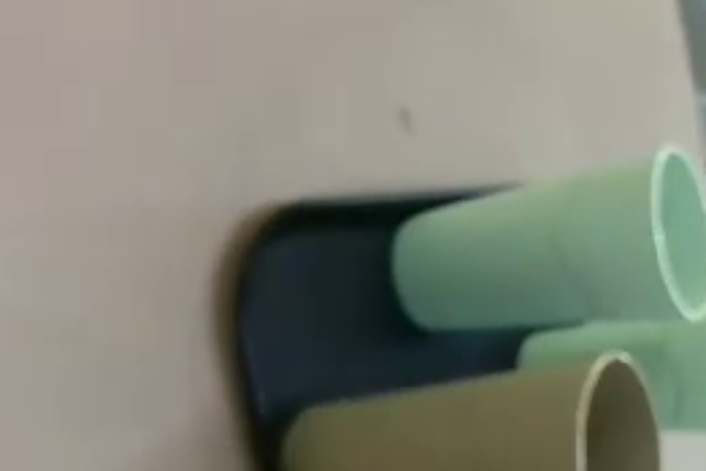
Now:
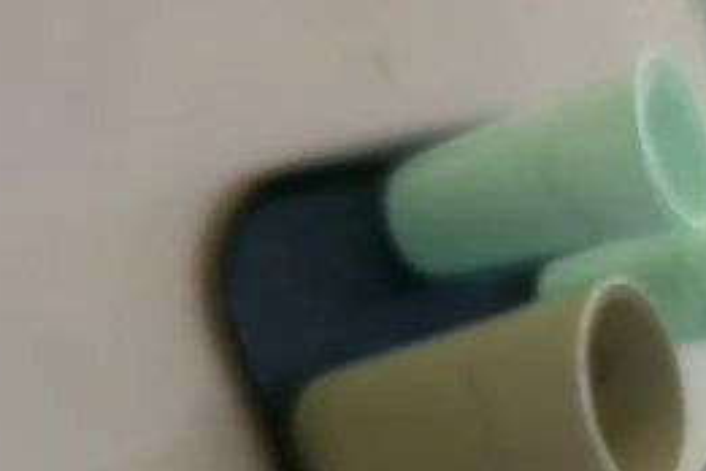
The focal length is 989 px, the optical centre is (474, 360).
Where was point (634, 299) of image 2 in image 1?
[629, 375]
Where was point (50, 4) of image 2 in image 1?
[115, 0]
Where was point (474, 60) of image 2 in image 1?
[490, 130]
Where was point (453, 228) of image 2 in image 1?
[455, 287]
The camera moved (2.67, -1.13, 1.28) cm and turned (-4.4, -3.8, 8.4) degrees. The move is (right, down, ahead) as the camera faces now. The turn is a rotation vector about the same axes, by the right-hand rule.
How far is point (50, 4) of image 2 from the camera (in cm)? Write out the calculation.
Match in image 1: (115, 0)
Lens distortion: too large to triangulate
Depth by eye ≈ 36.3 cm
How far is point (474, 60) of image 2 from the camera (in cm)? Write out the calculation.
Match in image 1: (490, 130)
Lens distortion: too large to triangulate
Depth by eye ≈ 61.6 cm
